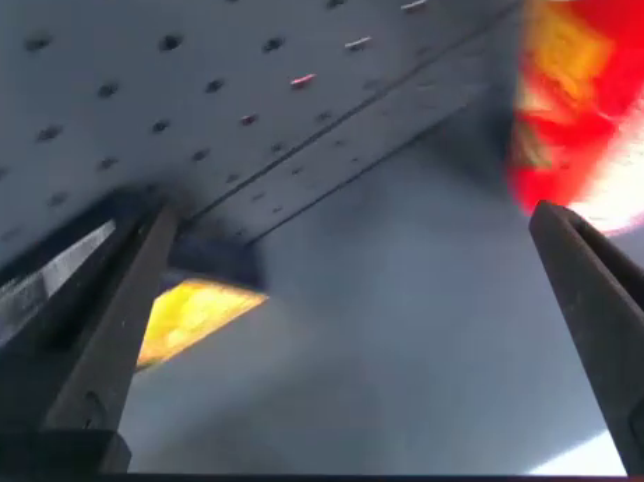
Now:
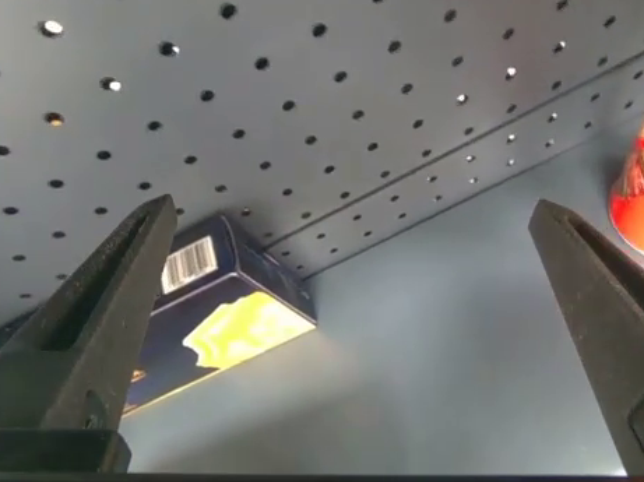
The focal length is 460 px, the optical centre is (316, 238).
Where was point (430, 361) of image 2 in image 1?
[397, 329]
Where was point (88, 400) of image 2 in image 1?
on the gripper
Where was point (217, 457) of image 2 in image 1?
[172, 455]
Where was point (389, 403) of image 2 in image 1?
[354, 380]
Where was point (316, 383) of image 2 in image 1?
[272, 364]
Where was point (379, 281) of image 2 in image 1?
[332, 241]
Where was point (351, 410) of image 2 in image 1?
[313, 391]
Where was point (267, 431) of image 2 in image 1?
[223, 422]
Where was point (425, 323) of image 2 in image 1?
[387, 286]
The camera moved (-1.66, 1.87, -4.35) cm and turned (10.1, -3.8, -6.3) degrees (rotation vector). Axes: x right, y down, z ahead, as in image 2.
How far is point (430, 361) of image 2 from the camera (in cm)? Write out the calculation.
Same point in image 1: (397, 329)
Lens distortion: small
Without the rotation = (397, 329) rotated by (-10.1, 3.8, 6.3) degrees = (418, 430)
Parallax in y = 430 - 361 = 69 px
Pixels from centre = 430 - 238 = 192 px
Depth = (focal length * move down - pixels from centre * move ahead) / parallax = (460 * 1.87 - 192 * (-4.35)) / 69 = (860.2 - (-835.2)) / 69 = 1695.4 / 69 = 24.6 cm
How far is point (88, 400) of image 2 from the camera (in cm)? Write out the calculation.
Same point in image 1: it moves with the camera, so can't triangulate
Depth ≈ 7.8 cm
